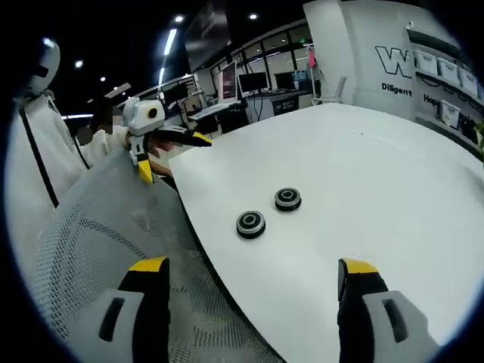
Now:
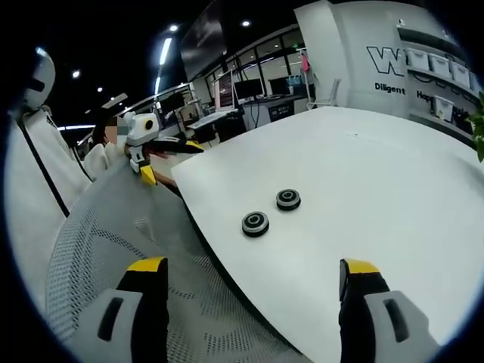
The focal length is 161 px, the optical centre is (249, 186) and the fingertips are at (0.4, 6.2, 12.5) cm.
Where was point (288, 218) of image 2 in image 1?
[287, 219]
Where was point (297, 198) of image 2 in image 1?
[297, 198]
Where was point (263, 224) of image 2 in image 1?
[259, 225]
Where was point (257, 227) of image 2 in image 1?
[253, 228]
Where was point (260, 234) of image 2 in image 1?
[256, 235]
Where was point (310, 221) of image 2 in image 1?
[309, 221]
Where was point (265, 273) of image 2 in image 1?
[259, 276]
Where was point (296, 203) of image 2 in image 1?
[296, 204]
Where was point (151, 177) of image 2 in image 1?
[148, 174]
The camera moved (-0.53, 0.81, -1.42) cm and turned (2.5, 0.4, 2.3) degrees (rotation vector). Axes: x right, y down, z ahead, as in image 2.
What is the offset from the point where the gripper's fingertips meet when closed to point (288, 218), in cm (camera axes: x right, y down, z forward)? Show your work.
Same point in image 1: (287, 219)
Lens distortion: small
Corrected for the turn = (287, 219) rotated by (-2.5, -0.4, -2.3) degrees = (288, 225)
Parallax in y = 225 − 218 = 7 px, too small to triangulate
Depth ≈ 25.4 cm
Right of the camera ≈ 6.4 cm
Down from the camera ≈ 5.4 cm
Offset = (right, down, depth) − fingertips = (6.4, 5.4, 25.4) − (0.4, 6.2, 12.5) = (6.0, -0.8, 12.9) cm
Between the fingers? no
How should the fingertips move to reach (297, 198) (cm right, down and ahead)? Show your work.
Same point in image 1: (297, 198)
Lens distortion: small
Corrected for the turn = (297, 198) rotated by (-2.5, -0.4, -2.3) degrees = (297, 203)
Parallax in y = 203 − 198 = 5 px, too small to triangulate
Depth ≈ 26.4 cm
Right of the camera ≈ 8.2 cm
Down from the camera ≈ 2.1 cm
Offset = (right, down, depth) − fingertips = (8.2, 2.1, 26.4) − (0.4, 6.2, 12.5) = (7.8, -4.1, 13.9) cm
Between the fingers? no
